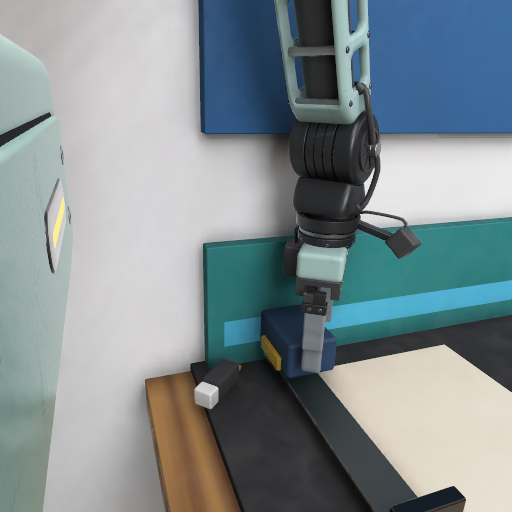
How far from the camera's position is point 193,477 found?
16.71 inches

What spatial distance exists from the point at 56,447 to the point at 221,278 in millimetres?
306

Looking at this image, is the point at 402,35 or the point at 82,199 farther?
the point at 402,35

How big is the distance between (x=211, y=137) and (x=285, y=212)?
0.134m

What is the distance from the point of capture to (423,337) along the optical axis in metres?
0.663

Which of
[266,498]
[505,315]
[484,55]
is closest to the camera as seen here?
[266,498]

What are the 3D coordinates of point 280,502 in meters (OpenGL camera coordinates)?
(0.022, -0.219, -0.387)

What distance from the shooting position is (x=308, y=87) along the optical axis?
1.339 ft

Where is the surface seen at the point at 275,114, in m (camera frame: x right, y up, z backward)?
(0.022, 0.159, -0.489)

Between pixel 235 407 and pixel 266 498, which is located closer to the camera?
pixel 266 498

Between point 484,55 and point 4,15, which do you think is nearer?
point 4,15

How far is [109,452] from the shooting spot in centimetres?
58.8

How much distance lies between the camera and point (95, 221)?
1.582 ft

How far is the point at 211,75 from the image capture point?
45.3 cm

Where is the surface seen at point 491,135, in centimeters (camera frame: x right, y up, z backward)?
(33.8, 17.3, -62.6)

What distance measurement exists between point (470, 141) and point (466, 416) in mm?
371

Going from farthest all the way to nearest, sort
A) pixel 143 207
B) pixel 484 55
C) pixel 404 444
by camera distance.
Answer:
pixel 484 55 → pixel 143 207 → pixel 404 444

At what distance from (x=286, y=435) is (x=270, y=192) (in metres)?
0.281

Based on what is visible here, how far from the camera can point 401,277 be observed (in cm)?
63.2

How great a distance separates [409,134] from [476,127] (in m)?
0.094

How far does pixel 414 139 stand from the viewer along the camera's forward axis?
0.585m

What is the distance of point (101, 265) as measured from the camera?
501mm

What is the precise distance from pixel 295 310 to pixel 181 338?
0.500 feet
